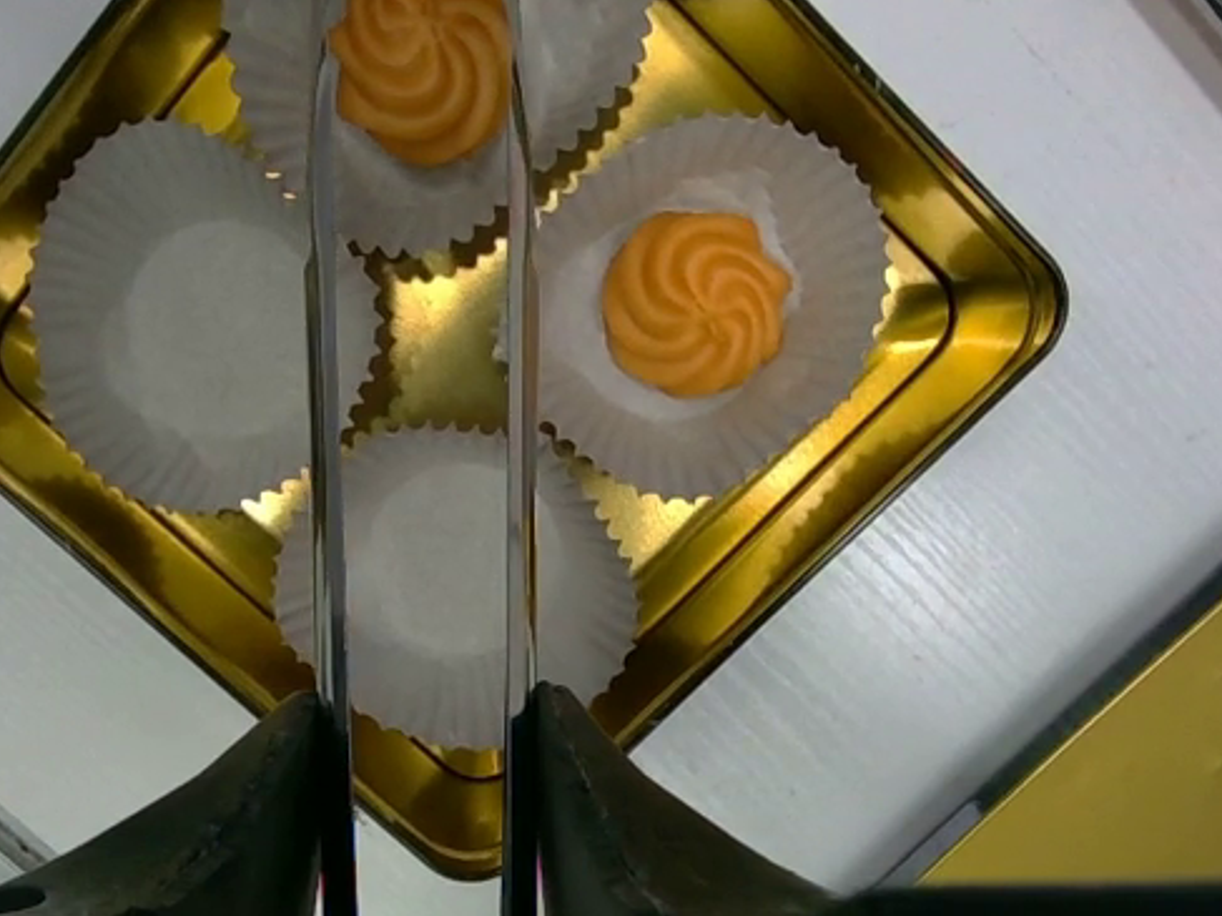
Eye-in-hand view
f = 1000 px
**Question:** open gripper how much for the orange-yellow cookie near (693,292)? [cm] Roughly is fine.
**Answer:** 4 cm

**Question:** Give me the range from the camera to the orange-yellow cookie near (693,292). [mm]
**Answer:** 215 mm

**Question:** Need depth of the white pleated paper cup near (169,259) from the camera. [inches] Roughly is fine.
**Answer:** 9 in

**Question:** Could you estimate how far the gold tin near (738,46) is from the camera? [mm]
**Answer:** 205 mm

